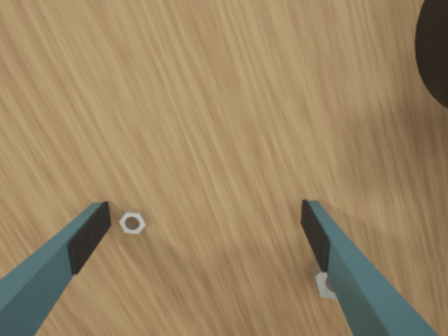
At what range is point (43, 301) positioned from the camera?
0.323ft

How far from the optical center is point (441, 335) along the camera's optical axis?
6.90 inches

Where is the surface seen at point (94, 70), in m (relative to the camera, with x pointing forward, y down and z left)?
(0.133, -0.037, 0.049)

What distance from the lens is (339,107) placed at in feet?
0.455

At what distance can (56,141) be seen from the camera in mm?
141

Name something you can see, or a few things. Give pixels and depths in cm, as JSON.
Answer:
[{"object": "nut", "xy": [130, 226], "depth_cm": 15.0}]

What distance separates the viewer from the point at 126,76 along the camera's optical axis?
134 mm

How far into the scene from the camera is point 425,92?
0.138 m

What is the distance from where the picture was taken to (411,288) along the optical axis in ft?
0.545

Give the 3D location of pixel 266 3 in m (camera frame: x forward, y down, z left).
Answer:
(0.127, -0.060, -0.015)

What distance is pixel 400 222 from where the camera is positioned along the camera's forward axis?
15.5cm
